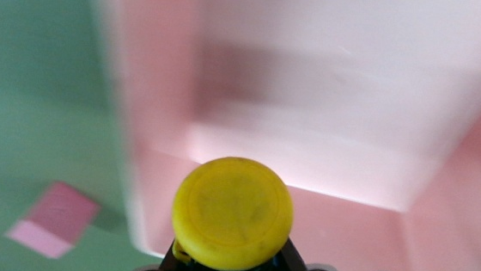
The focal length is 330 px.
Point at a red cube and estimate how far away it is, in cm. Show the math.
Location: (55, 218)
Opposite edges: (34, 204), (79, 239)
Apparent size = √((79 - 34)² + (239 - 204)²) = 57 px
True size ≈ 6.7 cm
Depth = focal length · true size / apparent size = 330 · 6.7 / 57 = 38.8 cm
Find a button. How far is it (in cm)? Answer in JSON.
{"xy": [233, 213], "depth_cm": 10.4}
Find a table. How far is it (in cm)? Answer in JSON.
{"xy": [31, 71], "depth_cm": 31.1}
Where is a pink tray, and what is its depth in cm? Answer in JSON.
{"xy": [340, 89], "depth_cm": 26.2}
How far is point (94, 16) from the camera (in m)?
0.26
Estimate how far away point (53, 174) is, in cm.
40.6
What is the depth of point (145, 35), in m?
0.19
